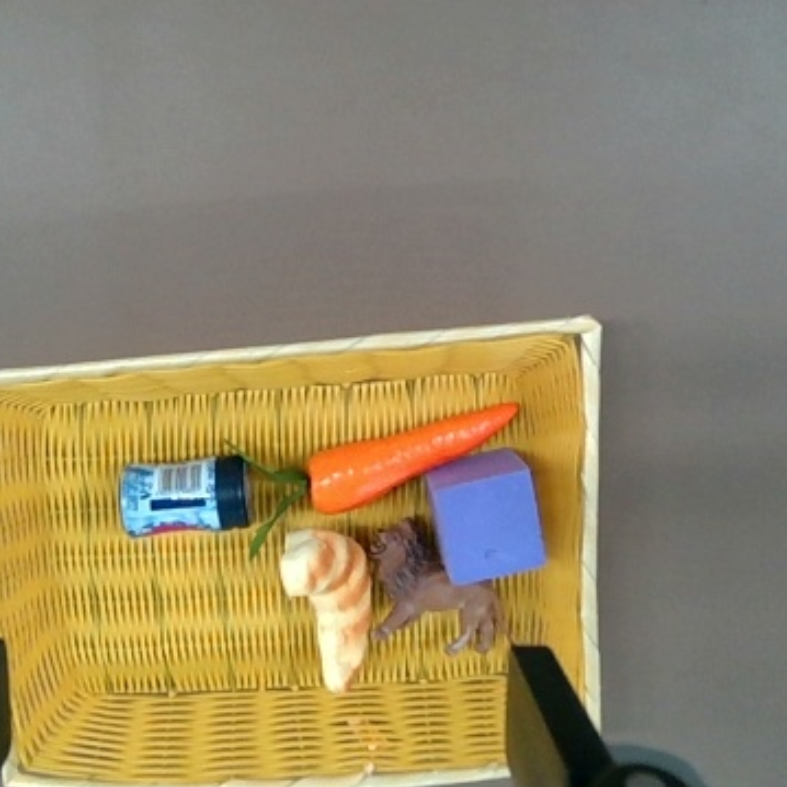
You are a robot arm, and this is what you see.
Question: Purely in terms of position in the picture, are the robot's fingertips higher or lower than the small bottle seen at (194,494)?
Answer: lower

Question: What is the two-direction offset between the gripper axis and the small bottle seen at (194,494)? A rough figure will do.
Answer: left: 7 centimeters and down: 7 centimeters

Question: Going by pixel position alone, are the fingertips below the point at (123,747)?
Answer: no

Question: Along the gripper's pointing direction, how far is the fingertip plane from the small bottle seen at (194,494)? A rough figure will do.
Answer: 35 centimeters

